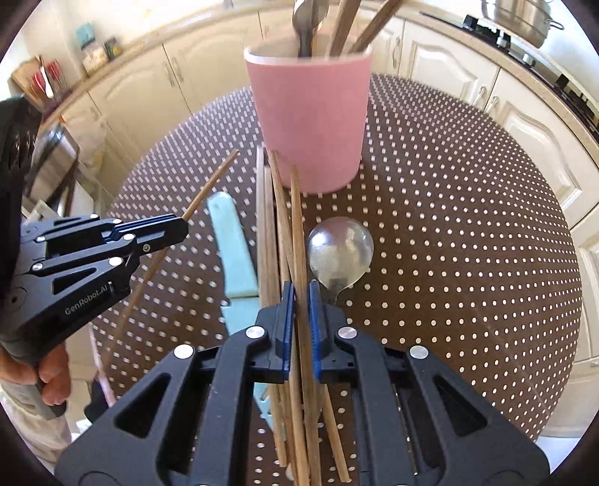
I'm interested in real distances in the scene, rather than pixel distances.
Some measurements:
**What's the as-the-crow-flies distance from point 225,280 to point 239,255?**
The distance is about 0.8 in.

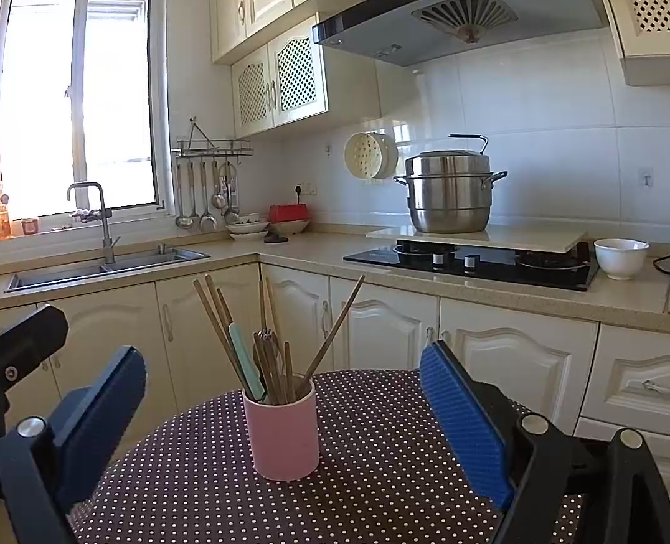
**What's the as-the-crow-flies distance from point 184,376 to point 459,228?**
The distance is about 43.3 in.

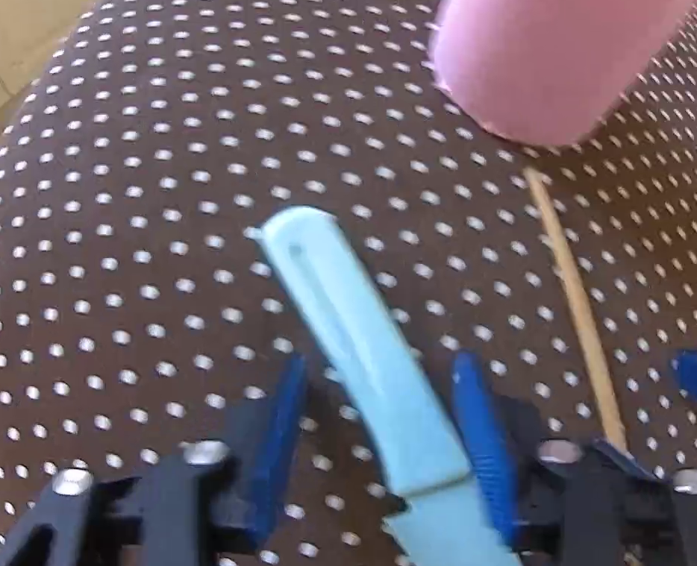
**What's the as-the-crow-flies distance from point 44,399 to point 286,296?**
The distance is about 3.4 in.

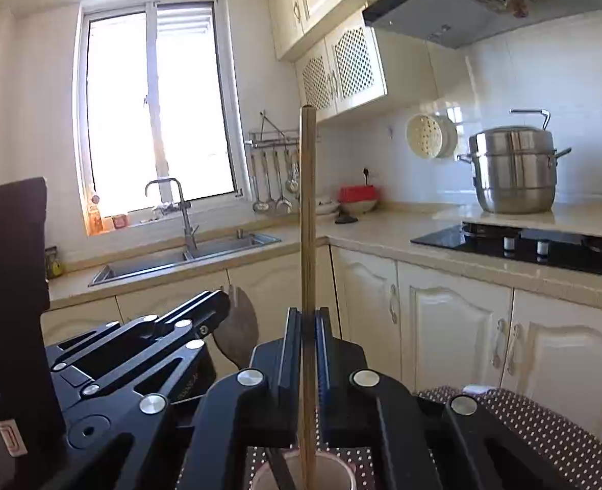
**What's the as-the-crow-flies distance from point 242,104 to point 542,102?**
The distance is about 58.8 in.

